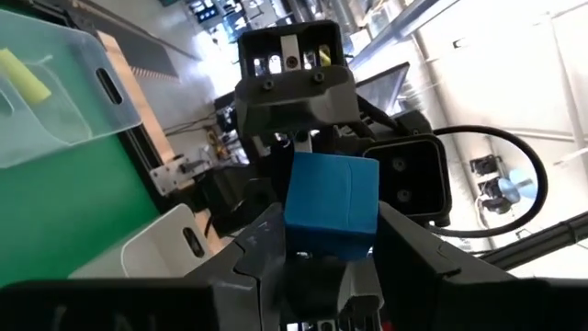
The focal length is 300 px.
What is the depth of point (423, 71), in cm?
380.4
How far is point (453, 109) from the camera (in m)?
3.832
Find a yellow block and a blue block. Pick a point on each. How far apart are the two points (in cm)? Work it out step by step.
Yellow block: pixel (31, 87), depth ≈ 34.5 cm
Blue block: pixel (332, 201), depth ≈ 9.8 cm
Difference in the image plane ≈ 33.9 cm
Depth difference = 34.5 - 9.8 = 24.7 cm
Straight-line distance = sqrt(difference in the image plane^2 + depth difference^2) = sqrt(33.9^2 + 24.7^2) = 41.9 cm
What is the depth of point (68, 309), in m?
0.036
